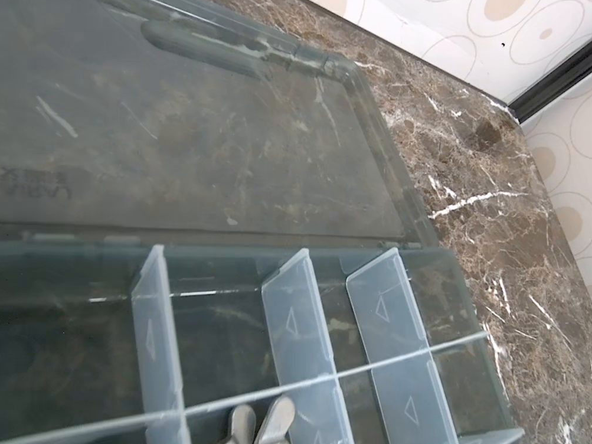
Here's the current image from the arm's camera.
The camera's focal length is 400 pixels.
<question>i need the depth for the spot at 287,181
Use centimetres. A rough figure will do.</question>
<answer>It's 31 centimetres away.</answer>
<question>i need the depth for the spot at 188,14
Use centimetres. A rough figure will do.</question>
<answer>It's 32 centimetres away.</answer>
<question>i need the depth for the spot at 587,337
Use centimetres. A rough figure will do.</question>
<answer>It's 47 centimetres away.</answer>
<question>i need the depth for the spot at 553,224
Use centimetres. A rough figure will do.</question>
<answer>It's 55 centimetres away.</answer>
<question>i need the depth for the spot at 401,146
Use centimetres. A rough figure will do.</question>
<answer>It's 42 centimetres away.</answer>
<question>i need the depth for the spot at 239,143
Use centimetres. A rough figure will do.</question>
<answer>It's 30 centimetres away.</answer>
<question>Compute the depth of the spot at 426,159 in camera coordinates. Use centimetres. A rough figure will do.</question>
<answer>Roughly 43 centimetres.</answer>
